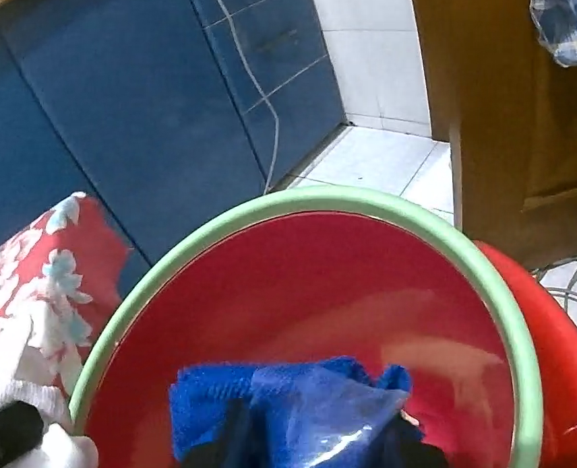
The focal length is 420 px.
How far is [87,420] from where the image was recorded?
7.84 inches

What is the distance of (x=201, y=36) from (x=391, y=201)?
0.772 metres

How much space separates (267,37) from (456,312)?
3.057 ft

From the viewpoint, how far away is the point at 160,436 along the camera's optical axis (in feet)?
0.822

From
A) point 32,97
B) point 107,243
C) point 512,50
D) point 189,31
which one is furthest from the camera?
point 189,31

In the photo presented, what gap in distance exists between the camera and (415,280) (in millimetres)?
224

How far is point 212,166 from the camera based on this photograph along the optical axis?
0.938 metres

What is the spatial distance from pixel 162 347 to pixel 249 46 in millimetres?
843

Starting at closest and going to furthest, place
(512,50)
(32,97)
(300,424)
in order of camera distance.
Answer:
(300,424) → (512,50) → (32,97)

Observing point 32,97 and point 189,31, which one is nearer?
point 32,97

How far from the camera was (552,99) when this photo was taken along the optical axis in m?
0.475

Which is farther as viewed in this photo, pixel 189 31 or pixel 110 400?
pixel 189 31

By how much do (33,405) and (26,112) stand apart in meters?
0.638

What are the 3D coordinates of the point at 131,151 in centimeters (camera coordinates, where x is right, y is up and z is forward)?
(-30.8, 17.0, 76.6)

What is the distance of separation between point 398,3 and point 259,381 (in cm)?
105.6

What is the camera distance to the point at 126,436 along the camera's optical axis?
222 millimetres

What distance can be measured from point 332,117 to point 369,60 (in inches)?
8.55

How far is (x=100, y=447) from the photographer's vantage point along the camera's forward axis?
19.7 cm

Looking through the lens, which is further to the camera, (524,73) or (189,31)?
(189,31)

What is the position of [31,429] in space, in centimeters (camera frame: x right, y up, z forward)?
(-9.5, -6.5, 11.6)

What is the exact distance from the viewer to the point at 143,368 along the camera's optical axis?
9.75 inches

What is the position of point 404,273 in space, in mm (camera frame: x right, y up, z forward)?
(65, -21, 227)

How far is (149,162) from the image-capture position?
2.650 ft
